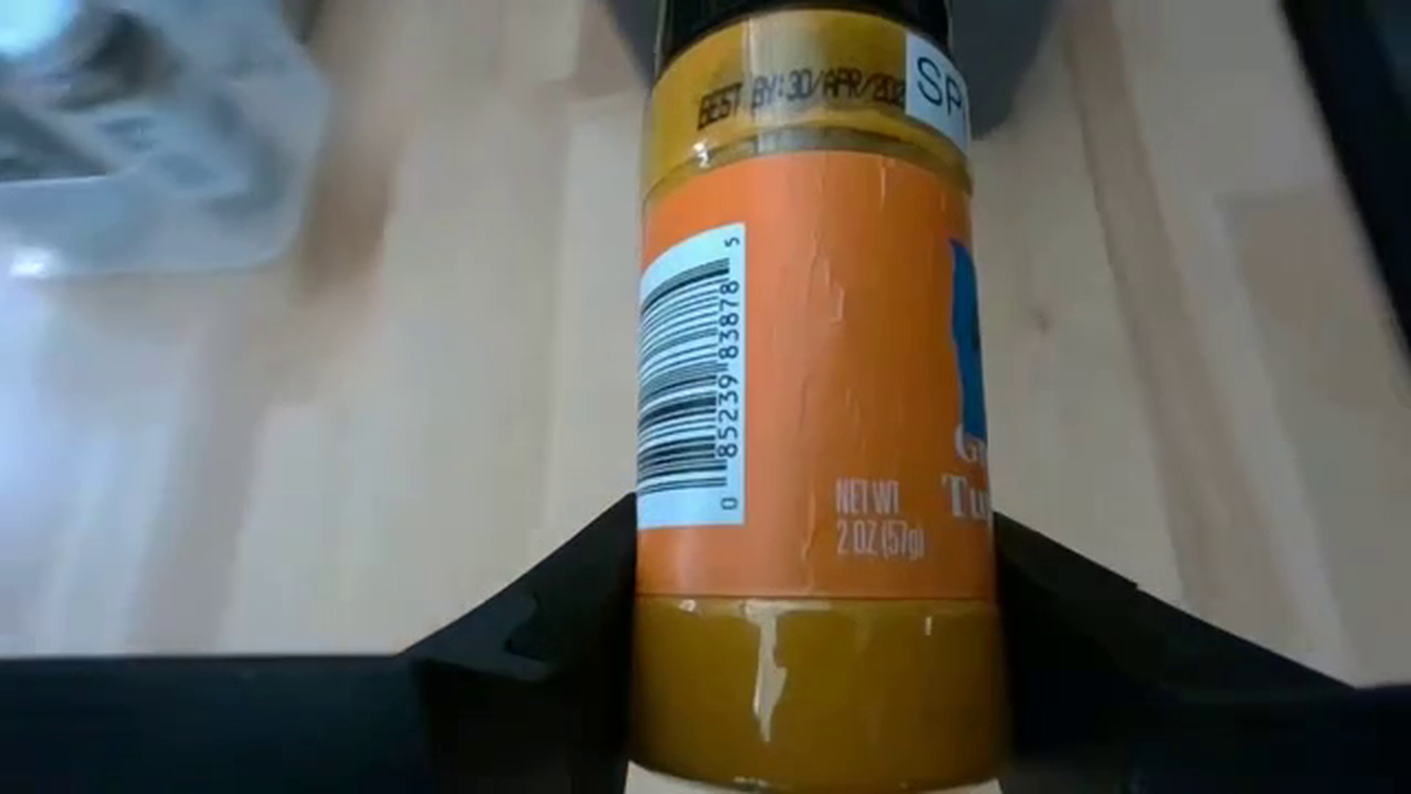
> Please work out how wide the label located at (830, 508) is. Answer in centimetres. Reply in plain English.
Maybe 4.0 cm.
